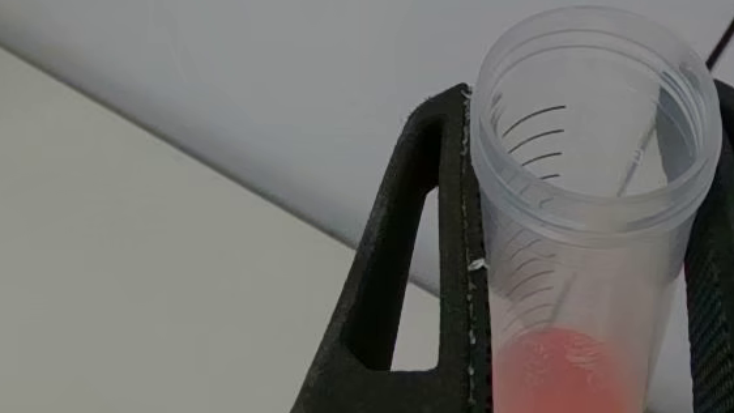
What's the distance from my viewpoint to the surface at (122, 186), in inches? approx. 16.5 inches
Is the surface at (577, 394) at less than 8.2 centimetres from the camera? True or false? false
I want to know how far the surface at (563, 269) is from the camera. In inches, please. approx. 4.1 inches
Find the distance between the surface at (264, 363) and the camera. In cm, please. approx. 37.0 centimetres
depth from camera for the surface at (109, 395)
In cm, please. approx. 34.7 centimetres
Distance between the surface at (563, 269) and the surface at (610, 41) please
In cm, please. approx. 3.4 centimetres
